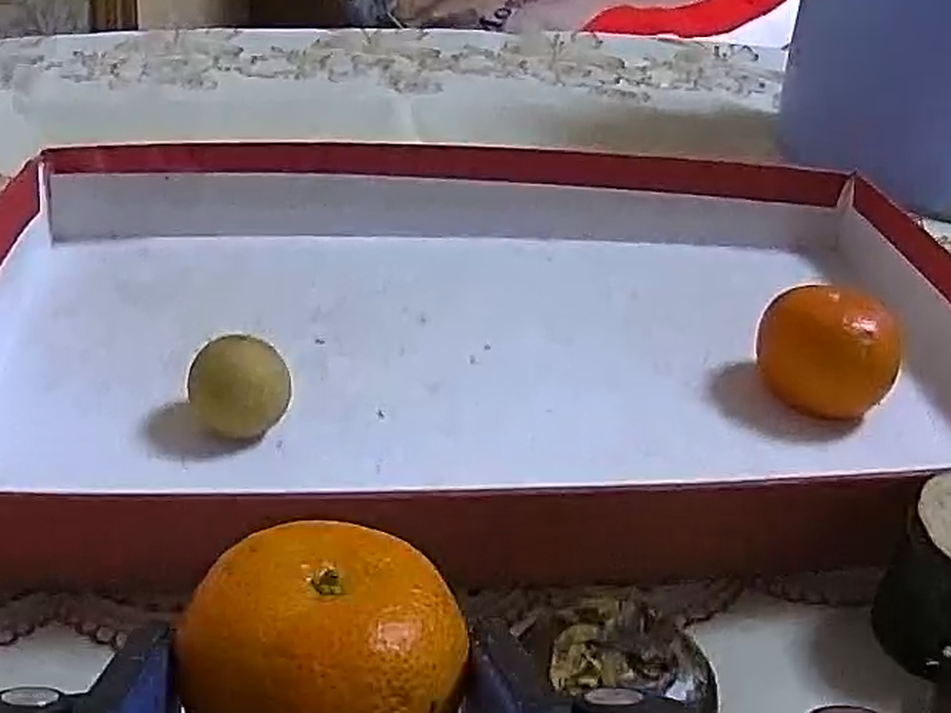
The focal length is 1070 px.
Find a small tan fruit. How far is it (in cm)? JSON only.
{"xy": [240, 387], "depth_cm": 26.7}
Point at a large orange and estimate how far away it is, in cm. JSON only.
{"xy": [325, 662], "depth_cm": 13.1}
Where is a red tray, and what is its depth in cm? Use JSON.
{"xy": [475, 534], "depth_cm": 21.7}
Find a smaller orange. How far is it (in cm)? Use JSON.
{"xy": [827, 351], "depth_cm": 27.8}
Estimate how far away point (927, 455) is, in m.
0.277
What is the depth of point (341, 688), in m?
0.130
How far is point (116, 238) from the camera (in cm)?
37.3
